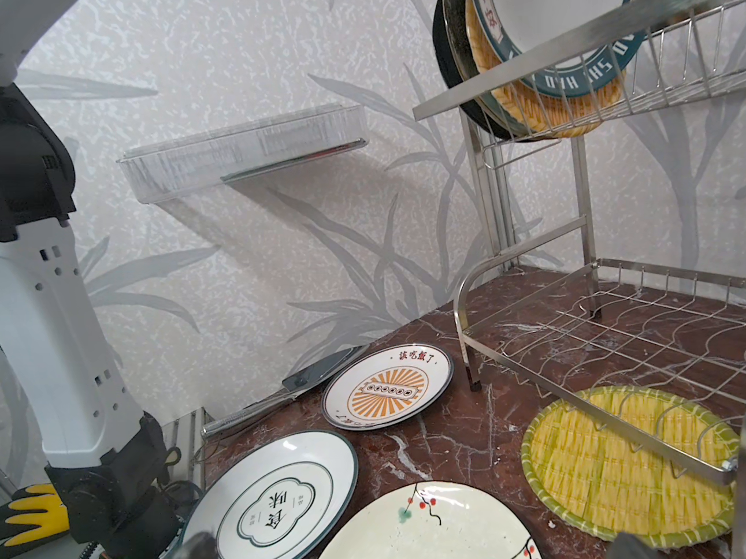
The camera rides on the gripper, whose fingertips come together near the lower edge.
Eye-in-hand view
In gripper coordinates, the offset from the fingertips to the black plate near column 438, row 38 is 0.033 m to the right, 0.149 m up and 0.369 m forward.
